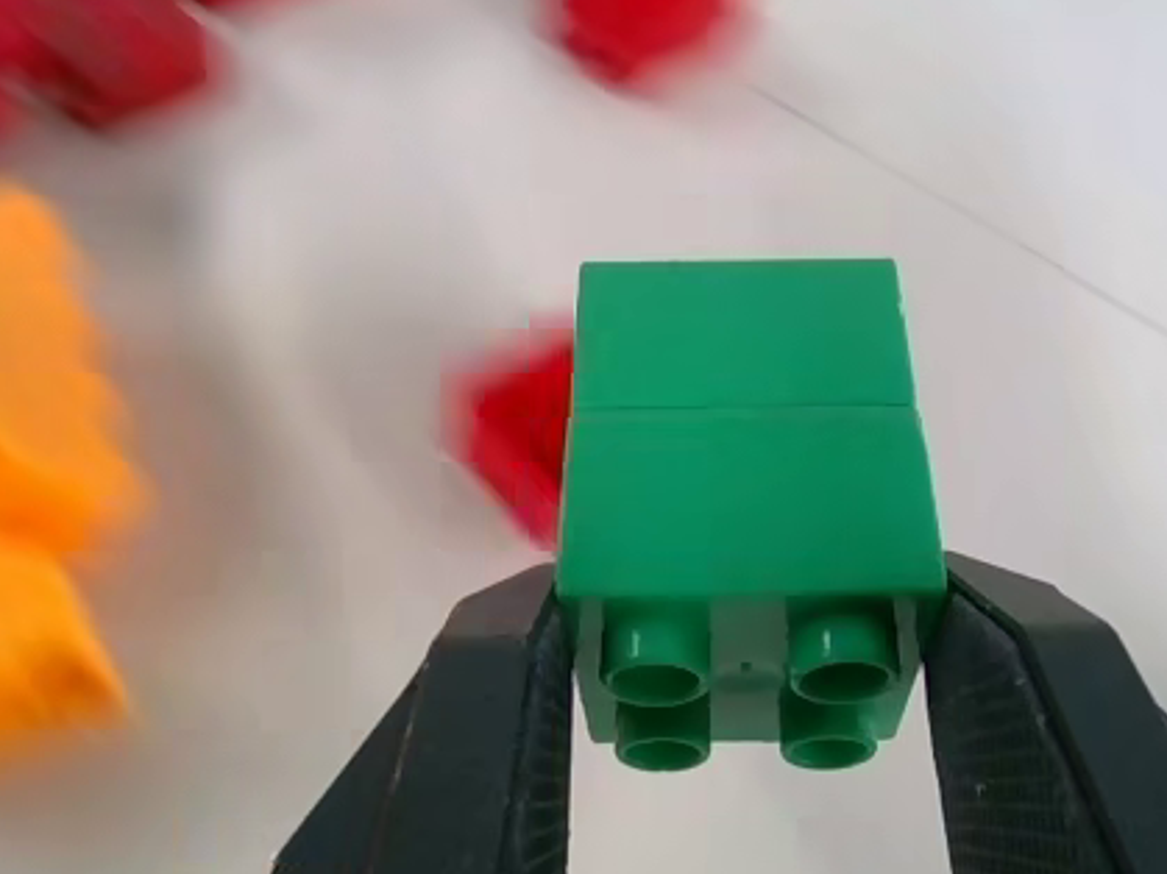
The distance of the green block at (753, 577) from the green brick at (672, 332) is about 0.028 m.
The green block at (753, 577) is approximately 0.031 m in width.
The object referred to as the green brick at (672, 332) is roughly 0.031 m long.
